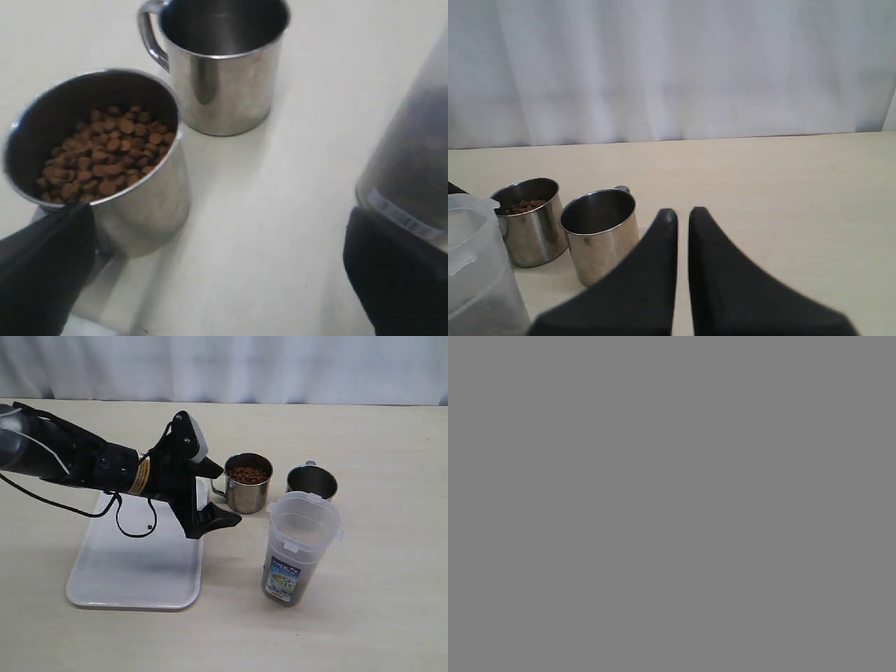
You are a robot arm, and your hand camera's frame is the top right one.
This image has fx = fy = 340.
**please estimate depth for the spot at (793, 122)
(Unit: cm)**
69.5 cm from the camera.

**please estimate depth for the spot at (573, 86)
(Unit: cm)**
70.6 cm from the camera.

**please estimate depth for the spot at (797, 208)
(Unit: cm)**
48.1 cm from the camera.

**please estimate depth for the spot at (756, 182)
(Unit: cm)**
55.3 cm from the camera.

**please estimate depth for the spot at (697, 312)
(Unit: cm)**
9.2 cm from the camera.

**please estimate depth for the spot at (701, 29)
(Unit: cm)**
62.4 cm from the camera.

